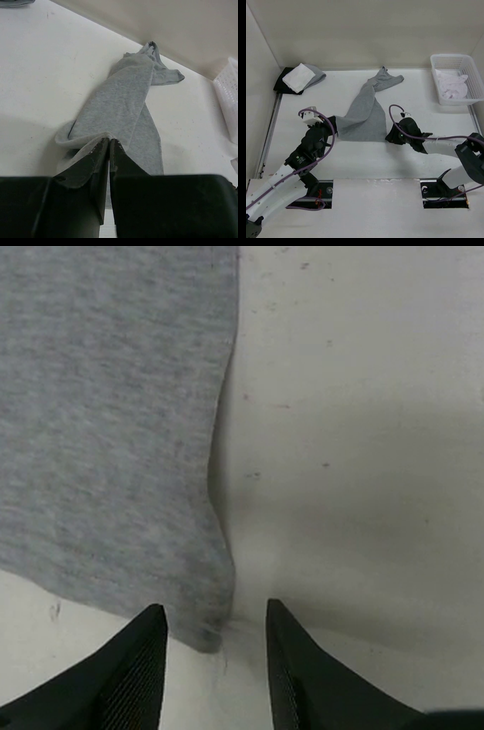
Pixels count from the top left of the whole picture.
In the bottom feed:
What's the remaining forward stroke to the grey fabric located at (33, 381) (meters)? 0.074 meters
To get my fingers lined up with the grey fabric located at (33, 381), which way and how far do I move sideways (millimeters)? Left: 59 millimeters
